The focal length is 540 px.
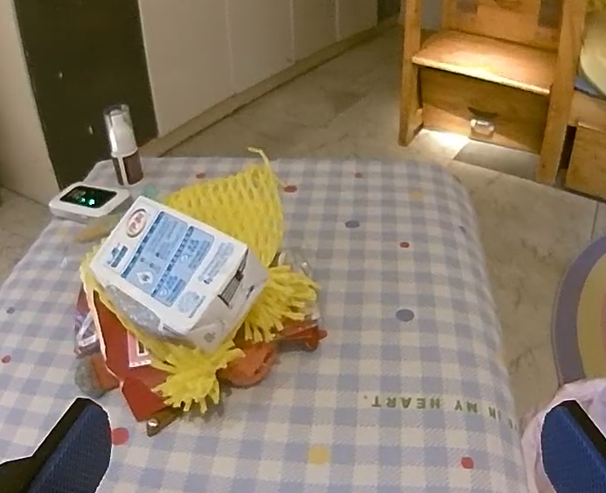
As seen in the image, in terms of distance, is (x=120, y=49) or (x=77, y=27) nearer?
(x=77, y=27)

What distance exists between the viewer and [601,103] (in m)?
1.191

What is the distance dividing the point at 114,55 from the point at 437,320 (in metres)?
1.219

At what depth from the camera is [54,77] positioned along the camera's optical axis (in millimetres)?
1176

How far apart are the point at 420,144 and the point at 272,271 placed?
52.01 inches

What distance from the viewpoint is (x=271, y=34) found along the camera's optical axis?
188.4cm

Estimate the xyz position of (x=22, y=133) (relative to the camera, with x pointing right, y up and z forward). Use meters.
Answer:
(-0.738, 0.298, 1.258)

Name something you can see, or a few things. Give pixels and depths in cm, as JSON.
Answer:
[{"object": "carton", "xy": [178, 280], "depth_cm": 32.6}, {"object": "netting", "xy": [231, 206], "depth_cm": 39.8}]

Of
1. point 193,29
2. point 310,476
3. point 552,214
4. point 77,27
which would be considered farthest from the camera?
point 193,29

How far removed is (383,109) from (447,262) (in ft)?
4.699

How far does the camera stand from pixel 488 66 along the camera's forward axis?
4.551 feet

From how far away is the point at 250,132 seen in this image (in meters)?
1.713

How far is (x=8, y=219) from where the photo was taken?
1.371 metres

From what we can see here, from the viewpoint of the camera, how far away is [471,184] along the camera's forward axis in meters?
1.408

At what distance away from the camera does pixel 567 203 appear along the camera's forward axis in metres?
1.312

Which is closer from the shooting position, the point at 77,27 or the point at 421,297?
the point at 421,297

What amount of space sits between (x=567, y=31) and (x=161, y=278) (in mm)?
1234

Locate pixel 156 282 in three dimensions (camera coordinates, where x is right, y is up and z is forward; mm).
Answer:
(-93, -22, 333)
